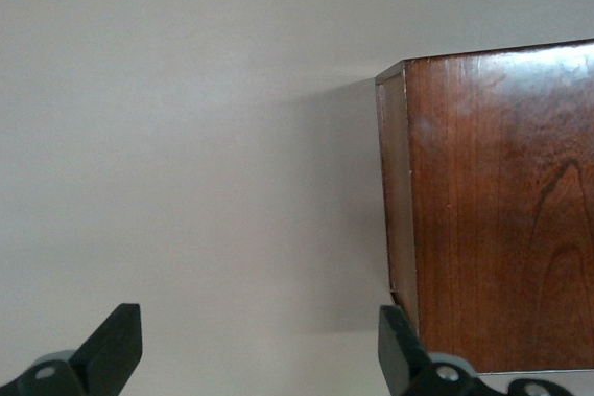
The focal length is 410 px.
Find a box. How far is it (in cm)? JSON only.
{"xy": [513, 210], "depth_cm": 41.0}
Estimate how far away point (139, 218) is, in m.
0.675
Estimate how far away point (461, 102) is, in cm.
39.9
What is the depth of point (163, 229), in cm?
67.4
